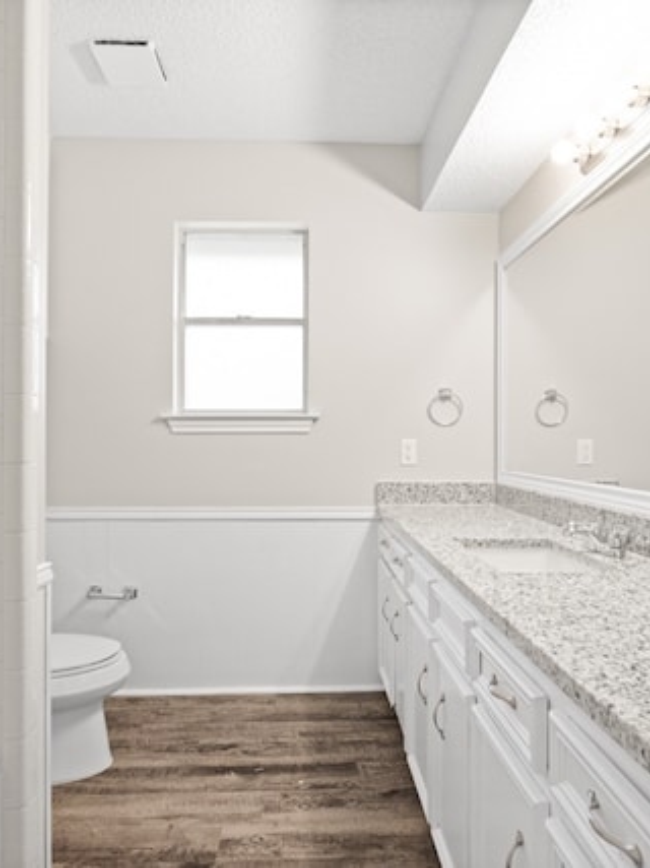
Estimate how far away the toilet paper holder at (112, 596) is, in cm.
308.8
